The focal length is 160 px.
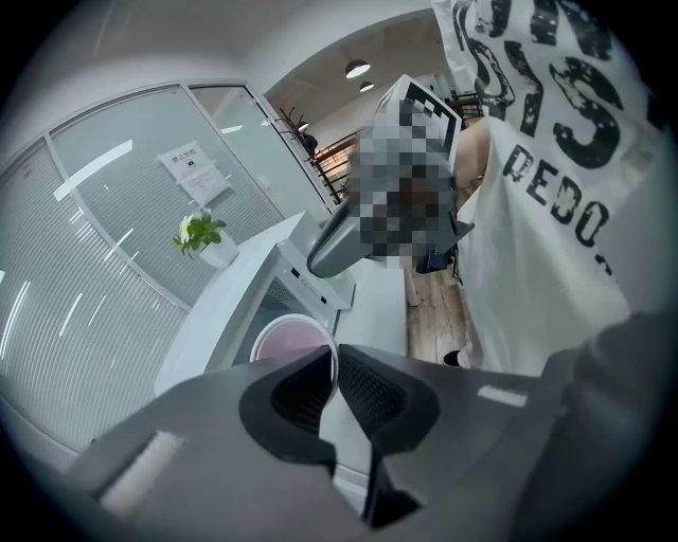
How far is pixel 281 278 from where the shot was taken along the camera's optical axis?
0.271 metres

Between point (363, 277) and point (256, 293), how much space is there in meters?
0.315

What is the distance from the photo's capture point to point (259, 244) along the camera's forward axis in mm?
316

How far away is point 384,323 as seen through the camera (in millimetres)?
342

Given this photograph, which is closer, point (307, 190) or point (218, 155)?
point (218, 155)

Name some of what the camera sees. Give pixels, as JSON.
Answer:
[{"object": "cup", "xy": [290, 342]}]

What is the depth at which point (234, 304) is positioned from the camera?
19.6 cm

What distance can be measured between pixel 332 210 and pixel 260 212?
1.324 metres

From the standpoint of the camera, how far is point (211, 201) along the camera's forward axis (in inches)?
34.32

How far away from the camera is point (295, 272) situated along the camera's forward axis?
0.987ft

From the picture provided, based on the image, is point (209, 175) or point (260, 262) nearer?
point (260, 262)

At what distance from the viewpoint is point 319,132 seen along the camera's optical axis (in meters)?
2.079

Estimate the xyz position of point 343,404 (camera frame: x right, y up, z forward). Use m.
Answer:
(0.013, -0.269, 0.254)

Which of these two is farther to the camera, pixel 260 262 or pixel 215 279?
pixel 215 279

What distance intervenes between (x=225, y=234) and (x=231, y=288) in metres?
0.159

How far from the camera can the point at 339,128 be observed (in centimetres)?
200.7

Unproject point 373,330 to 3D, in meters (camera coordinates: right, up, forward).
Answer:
(0.083, -0.144, 0.342)

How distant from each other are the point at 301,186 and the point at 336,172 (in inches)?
27.29
